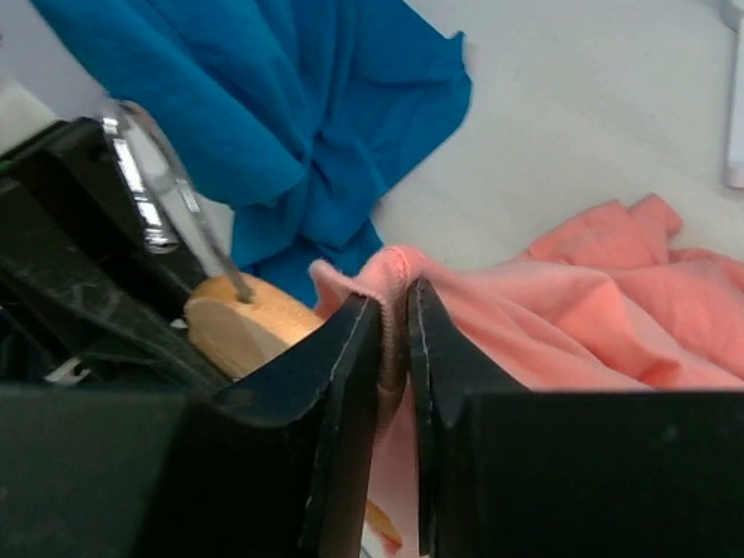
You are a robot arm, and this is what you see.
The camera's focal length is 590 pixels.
Question: Where does the blue shirt located at (212, 24) sit, left or right, with respect to the gripper?
Answer: left

Question: How much more forward travel do the fingers need to be level with the blue shirt located at (212, 24), in mm? A rough figure will do.
Answer: 234

